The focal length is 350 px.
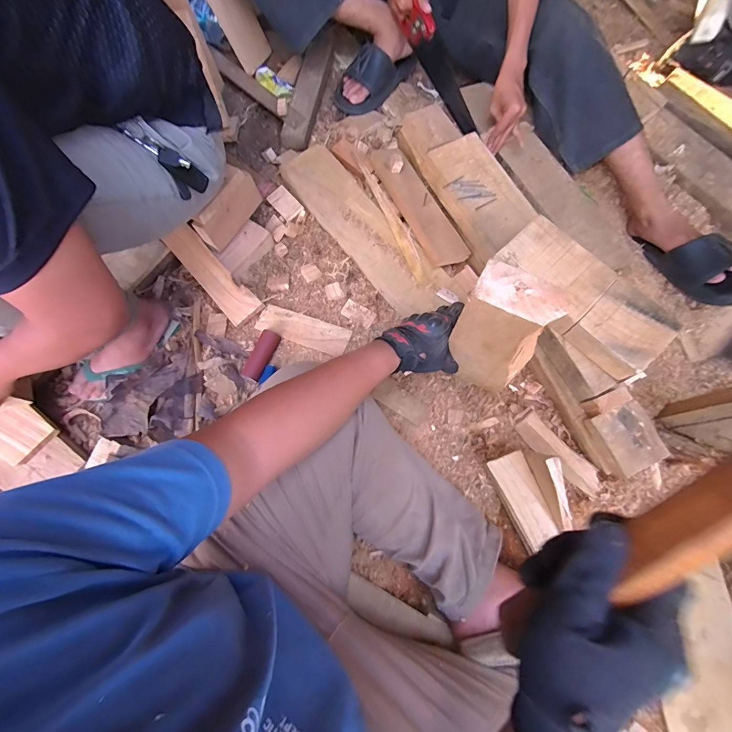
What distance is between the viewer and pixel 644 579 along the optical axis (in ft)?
0.72

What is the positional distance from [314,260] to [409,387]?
0.35 metres

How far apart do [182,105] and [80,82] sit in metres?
0.13

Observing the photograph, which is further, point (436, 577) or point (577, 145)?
point (577, 145)

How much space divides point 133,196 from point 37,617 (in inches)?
18.56

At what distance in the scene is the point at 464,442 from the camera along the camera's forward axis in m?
0.65

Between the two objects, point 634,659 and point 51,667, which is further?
point 634,659

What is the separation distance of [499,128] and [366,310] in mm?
493

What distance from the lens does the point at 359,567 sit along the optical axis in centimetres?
61.0

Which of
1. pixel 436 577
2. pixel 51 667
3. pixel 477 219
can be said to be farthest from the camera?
pixel 477 219

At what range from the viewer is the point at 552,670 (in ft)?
0.74

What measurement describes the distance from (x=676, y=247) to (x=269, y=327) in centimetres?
85.3

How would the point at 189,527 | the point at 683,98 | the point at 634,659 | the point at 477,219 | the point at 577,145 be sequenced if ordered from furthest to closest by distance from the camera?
1. the point at 683,98
2. the point at 577,145
3. the point at 477,219
4. the point at 189,527
5. the point at 634,659

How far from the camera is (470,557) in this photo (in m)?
0.54

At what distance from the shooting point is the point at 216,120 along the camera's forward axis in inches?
21.82

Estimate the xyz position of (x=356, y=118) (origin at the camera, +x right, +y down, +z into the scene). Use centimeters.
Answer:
(-2.3, -61.6, 88.0)

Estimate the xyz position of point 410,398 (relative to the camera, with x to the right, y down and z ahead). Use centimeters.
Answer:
(8.6, 6.3, 67.9)

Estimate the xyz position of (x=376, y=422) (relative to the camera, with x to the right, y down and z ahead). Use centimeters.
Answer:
(1.6, 8.6, 53.1)

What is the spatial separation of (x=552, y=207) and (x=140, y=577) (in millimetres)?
925

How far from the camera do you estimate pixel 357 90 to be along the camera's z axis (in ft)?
2.83

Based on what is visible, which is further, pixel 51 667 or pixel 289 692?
pixel 289 692

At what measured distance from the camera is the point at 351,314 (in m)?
0.73

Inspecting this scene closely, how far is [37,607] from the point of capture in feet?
0.62
